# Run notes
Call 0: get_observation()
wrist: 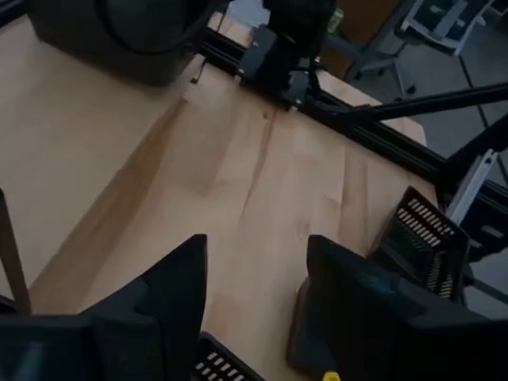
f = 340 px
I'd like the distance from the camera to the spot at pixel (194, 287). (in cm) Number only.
8.2
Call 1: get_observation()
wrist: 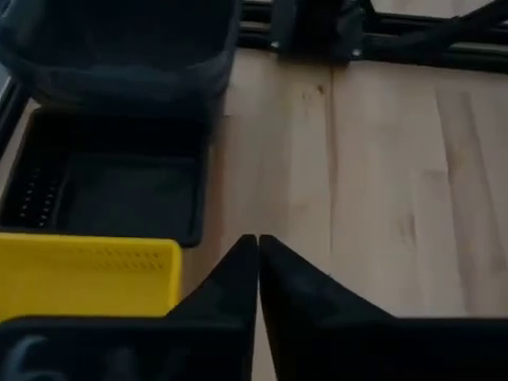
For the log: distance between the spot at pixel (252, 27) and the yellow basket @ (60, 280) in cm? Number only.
39.5
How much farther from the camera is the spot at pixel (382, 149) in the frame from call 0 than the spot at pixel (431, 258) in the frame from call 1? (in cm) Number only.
26.7
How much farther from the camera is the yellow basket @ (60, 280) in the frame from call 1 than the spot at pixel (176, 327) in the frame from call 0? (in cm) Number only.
21.4
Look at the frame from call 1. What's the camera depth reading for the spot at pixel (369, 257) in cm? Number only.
36.2
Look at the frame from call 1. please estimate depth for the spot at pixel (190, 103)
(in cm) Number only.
28.1
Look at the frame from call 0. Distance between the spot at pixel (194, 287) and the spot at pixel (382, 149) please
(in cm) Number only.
61.1
